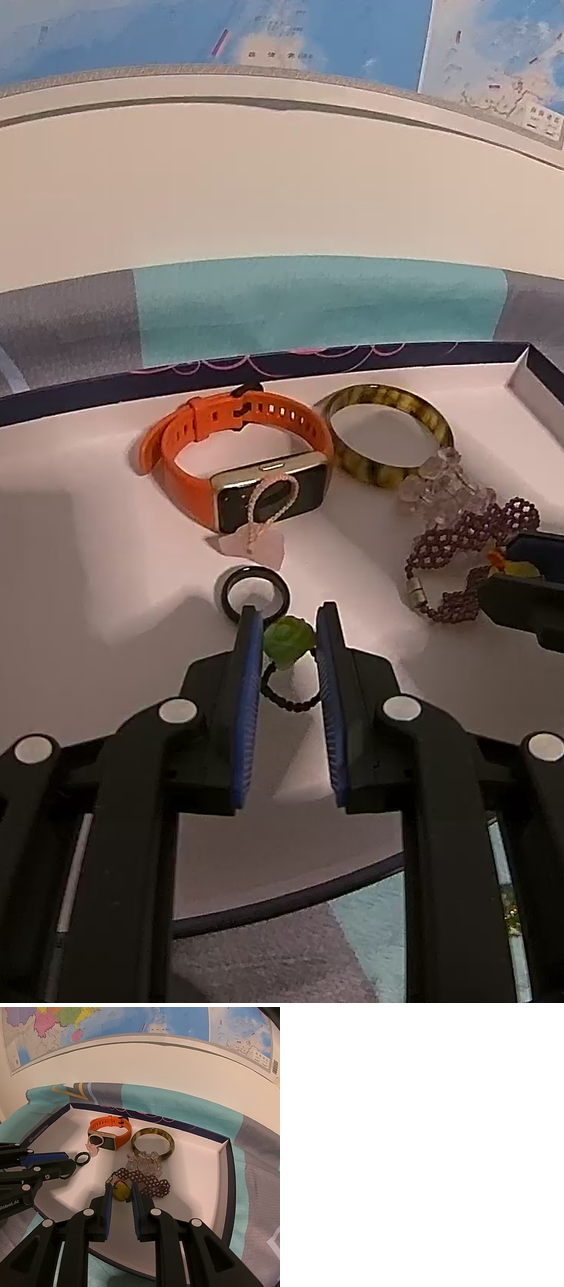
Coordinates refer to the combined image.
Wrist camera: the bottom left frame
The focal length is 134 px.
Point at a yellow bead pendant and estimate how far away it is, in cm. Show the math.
Pixel: (120, 1193)
Opposite edges: (121, 1179), (121, 1202)
Apparent size = 1202 - 1179 = 23 px
True size ~ 2.2 cm
Depth = focal length * true size / apparent size = 134 * 2.2 / 23 = 12.8 cm
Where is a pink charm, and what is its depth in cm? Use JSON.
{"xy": [92, 1150], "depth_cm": 18.4}
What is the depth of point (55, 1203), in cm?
14.2
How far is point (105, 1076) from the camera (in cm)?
26.8
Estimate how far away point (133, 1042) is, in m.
0.188
